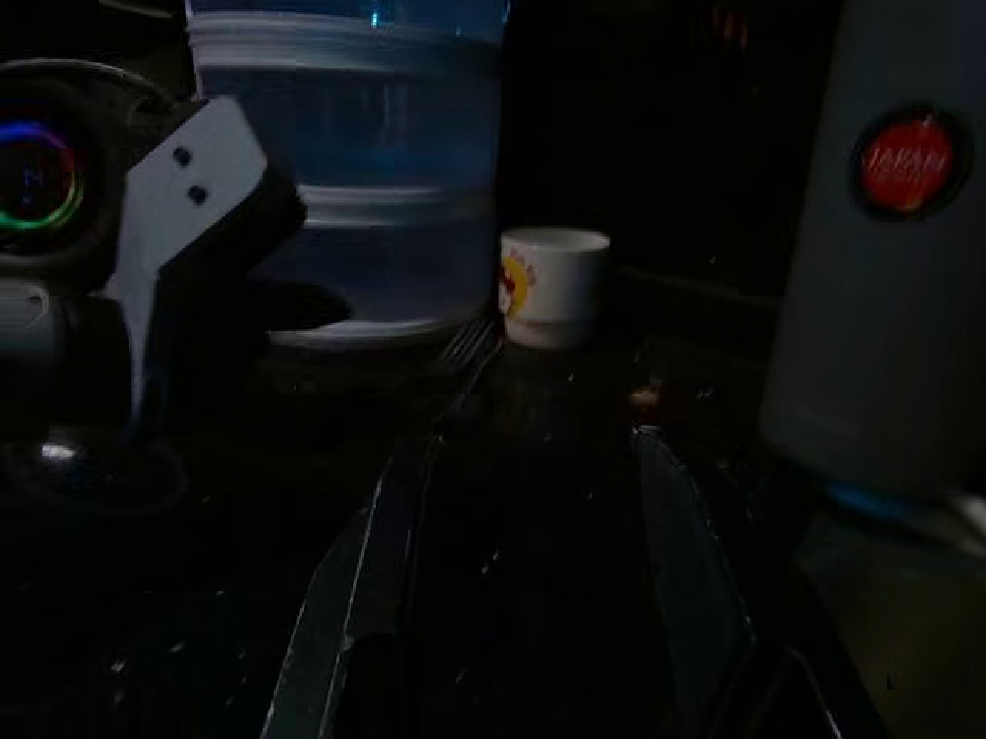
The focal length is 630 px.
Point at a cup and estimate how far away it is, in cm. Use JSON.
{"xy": [552, 268], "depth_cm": 45.1}
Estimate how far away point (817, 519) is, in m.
0.337
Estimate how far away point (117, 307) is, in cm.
20.5
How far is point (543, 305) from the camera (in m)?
0.460
